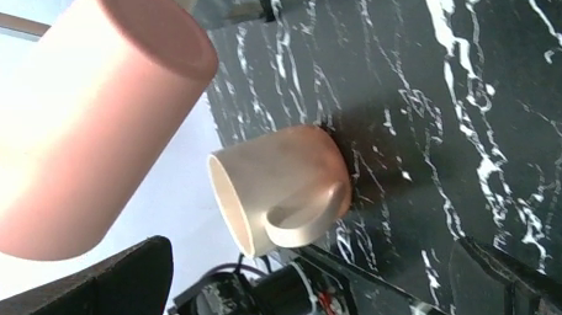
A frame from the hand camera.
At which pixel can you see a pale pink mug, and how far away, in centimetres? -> x=282, y=198, 34.3 centimeters
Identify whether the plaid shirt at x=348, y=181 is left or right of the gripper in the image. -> I can't spot any plaid shirt.
